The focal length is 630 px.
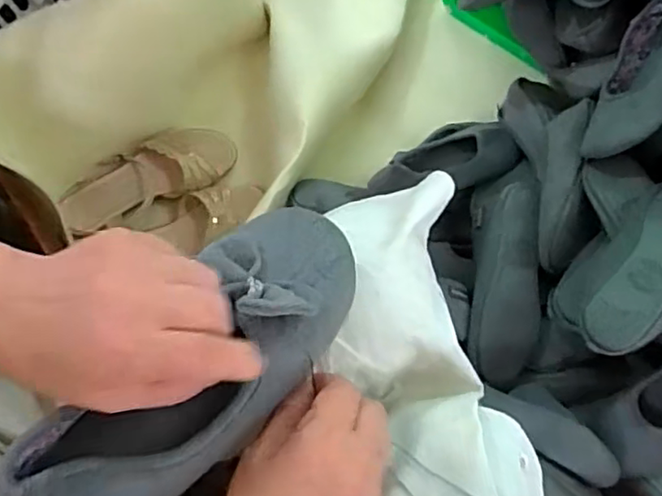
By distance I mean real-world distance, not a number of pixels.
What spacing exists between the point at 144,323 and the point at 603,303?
48.3 cm

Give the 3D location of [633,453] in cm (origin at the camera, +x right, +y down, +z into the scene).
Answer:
(34.4, 23.3, 67.8)

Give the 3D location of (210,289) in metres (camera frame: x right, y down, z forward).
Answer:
(-0.058, 0.020, 0.312)

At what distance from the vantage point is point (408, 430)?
404mm

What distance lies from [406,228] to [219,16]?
1.899ft

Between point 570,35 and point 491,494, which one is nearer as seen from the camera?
point 491,494

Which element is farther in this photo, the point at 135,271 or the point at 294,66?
the point at 294,66

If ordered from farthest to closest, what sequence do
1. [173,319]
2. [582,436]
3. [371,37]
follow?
[371,37], [582,436], [173,319]

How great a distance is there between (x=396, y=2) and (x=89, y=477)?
781 millimetres

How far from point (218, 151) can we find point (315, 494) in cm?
64.0

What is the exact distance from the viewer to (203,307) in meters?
0.304

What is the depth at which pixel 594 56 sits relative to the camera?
78.5 cm

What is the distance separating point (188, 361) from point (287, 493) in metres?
0.090

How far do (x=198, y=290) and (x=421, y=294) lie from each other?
0.553 feet

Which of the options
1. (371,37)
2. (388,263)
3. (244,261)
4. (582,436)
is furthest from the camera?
(371,37)

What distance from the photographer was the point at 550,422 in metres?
0.677

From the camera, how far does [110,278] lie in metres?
0.295

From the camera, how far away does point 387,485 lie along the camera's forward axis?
38.0cm

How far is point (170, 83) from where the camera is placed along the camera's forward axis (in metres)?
0.865

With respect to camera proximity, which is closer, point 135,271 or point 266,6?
point 135,271

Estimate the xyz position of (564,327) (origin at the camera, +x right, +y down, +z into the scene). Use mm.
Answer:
(292, 99, 756)

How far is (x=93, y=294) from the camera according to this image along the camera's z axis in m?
0.292

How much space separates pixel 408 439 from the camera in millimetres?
397
